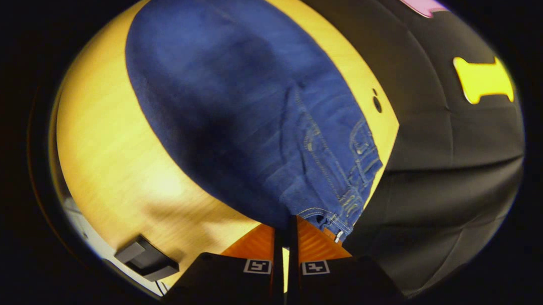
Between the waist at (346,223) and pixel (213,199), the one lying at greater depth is the waist at (346,223).
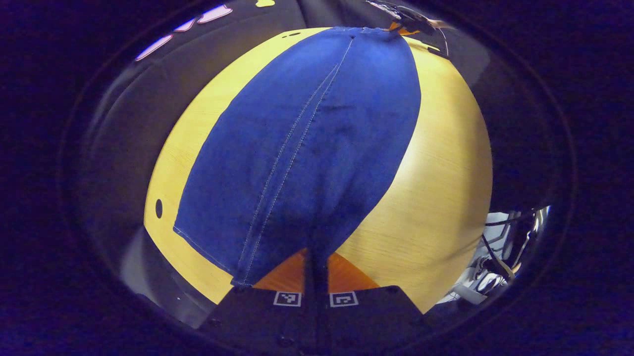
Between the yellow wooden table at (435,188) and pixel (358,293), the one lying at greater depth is the yellow wooden table at (435,188).
